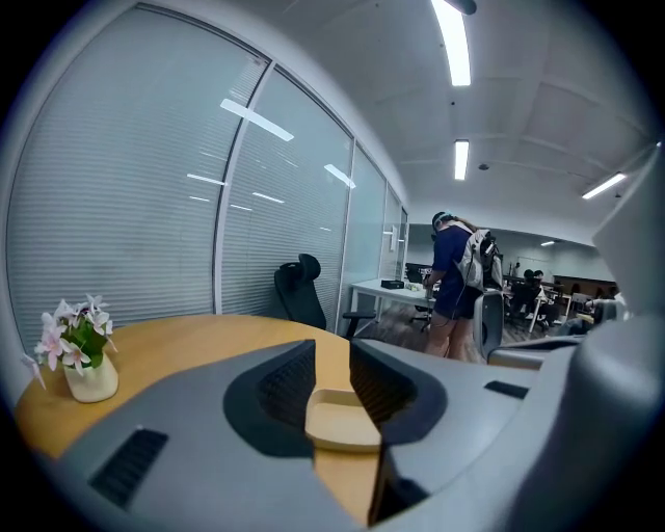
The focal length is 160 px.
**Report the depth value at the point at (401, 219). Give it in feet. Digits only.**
10.9

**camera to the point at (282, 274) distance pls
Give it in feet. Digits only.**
2.4

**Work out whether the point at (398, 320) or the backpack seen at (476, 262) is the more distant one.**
point at (398, 320)

